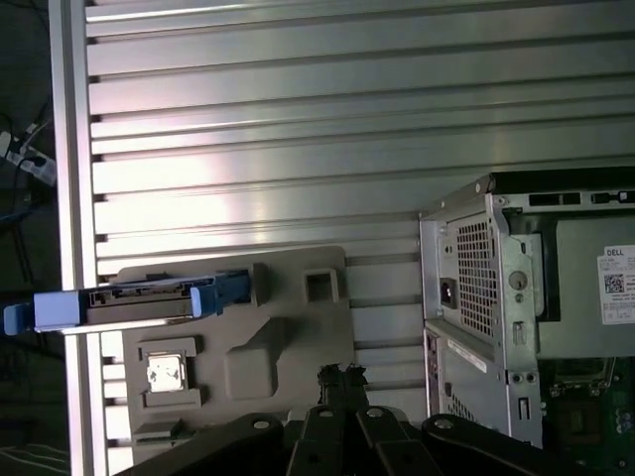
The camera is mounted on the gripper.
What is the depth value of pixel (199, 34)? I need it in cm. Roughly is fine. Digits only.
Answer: 38
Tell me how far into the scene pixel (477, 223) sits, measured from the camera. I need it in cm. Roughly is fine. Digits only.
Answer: 26
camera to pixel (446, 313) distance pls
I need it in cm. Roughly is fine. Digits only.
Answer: 33
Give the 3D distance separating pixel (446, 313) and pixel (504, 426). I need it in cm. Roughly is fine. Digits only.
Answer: 14
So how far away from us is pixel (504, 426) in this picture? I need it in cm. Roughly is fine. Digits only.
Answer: 20
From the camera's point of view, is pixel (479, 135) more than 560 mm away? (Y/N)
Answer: N
